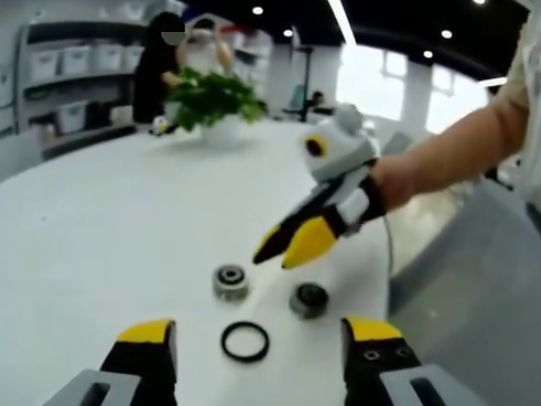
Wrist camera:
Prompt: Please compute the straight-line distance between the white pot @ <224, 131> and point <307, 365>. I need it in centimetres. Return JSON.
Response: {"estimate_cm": 77.2}

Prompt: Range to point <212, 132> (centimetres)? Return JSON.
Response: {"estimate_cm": 79.5}

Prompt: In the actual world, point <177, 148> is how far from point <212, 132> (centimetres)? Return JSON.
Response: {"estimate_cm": 14.5}

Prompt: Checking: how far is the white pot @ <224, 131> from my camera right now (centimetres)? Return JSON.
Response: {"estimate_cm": 80.2}

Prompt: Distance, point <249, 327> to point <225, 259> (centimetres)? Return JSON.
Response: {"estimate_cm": 10.9}

